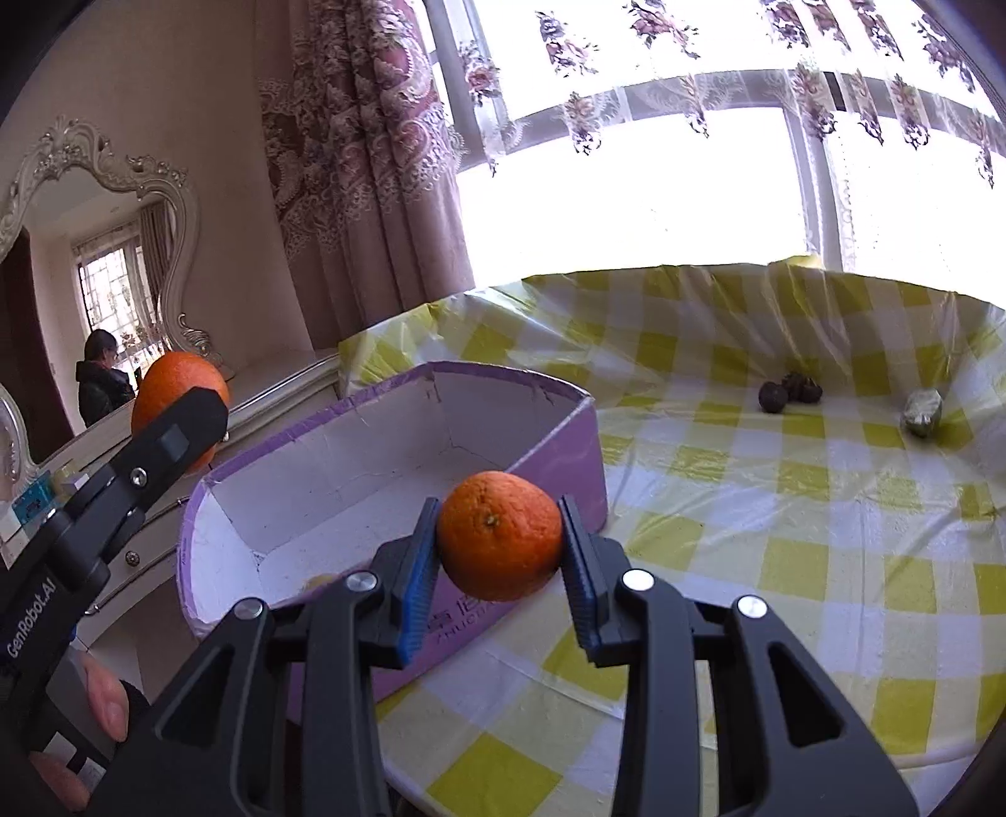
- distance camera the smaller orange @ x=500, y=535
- The camera is 0.094 metres from the smaller orange @ x=500, y=535.
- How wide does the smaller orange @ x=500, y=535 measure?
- Just about 0.034 metres.
